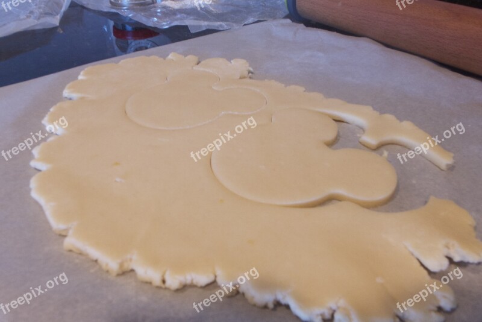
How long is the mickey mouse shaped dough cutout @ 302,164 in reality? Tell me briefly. Around 8.8 cm, longest side.
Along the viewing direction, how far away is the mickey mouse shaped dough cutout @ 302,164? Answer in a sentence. It's 28.1 cm away.
